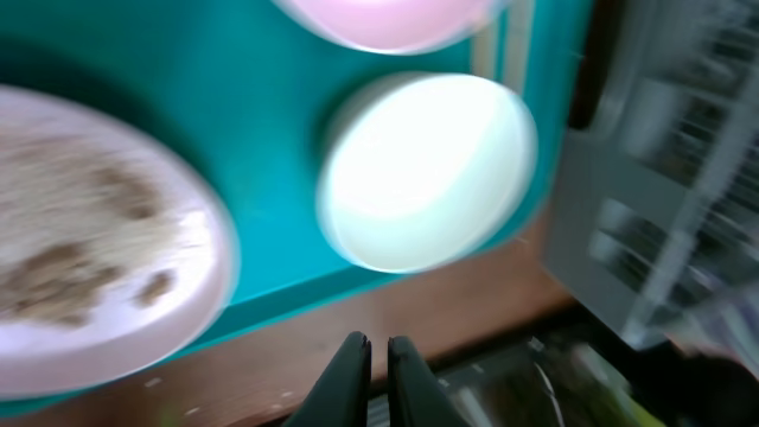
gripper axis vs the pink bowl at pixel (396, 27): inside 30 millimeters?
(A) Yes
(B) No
(B)
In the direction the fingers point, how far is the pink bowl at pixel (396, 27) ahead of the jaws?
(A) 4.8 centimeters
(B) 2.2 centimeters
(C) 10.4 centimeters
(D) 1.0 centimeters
(C)
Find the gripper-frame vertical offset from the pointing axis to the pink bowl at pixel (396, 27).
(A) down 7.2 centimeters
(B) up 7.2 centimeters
(B)
